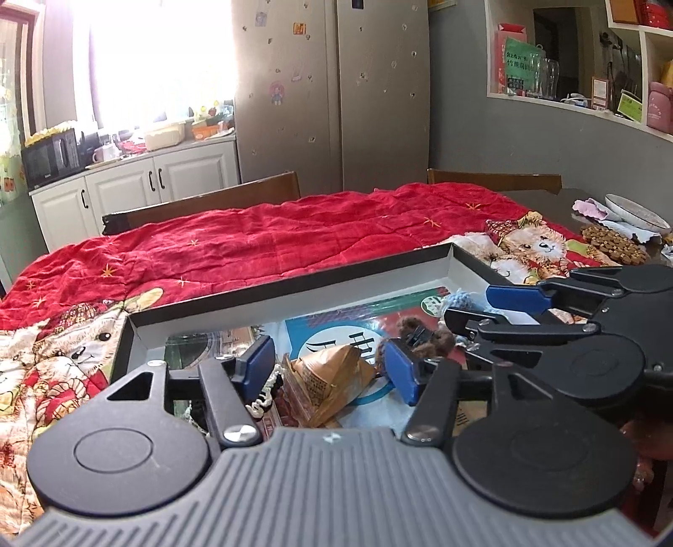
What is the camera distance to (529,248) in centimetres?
36.9

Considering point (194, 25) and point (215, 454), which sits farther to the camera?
point (194, 25)

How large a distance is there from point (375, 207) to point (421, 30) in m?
1.242

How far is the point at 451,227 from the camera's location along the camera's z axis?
0.429m

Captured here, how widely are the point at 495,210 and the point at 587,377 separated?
472mm

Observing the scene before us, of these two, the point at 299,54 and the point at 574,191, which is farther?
the point at 299,54

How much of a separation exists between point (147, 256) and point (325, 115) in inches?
42.77

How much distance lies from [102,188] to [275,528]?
6.159ft

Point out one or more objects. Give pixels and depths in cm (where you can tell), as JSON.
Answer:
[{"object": "blue knitted scrunchie", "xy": [457, 299]}, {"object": "brown fuzzy hair clip", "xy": [421, 337], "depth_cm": 20.0}, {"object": "plate", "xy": [635, 211]}, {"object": "brown mat", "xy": [614, 244]}, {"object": "brown paper packet", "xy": [332, 375], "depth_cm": 16.7}, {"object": "shallow black-rimmed tray", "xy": [295, 286], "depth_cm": 26.5}]

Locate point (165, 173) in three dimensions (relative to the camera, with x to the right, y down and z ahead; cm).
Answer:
(-89.1, -50.1, 144.1)

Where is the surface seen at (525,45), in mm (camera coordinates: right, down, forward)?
(735, -846, 792)

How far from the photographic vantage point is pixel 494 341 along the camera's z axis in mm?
142

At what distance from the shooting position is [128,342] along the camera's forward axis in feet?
0.668

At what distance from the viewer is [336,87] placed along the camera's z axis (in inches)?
46.40

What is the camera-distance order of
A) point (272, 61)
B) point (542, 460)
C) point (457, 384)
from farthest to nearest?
point (272, 61) → point (457, 384) → point (542, 460)

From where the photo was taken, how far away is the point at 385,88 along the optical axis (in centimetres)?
123.6

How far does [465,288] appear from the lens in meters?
0.290

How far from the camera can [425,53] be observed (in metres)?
1.194
